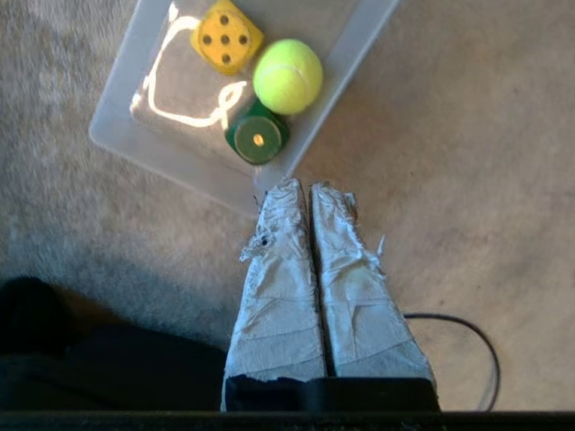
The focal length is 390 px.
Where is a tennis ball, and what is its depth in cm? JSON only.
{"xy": [287, 76], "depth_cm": 33.9}
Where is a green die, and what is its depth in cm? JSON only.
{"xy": [256, 135], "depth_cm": 36.8}
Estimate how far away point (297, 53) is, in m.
0.336
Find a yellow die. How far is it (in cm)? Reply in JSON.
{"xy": [227, 37], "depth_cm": 33.0}
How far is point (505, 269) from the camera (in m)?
0.518
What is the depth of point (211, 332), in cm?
54.0
